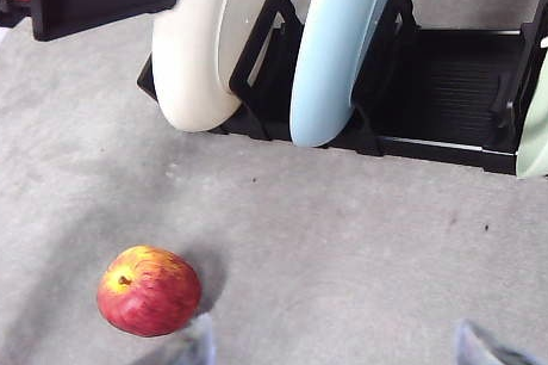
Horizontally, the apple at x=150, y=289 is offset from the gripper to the left.
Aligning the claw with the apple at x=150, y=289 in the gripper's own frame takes 14.2 centimetres to the left and 12.0 centimetres down.
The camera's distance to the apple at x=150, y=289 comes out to 41.6 centimetres.
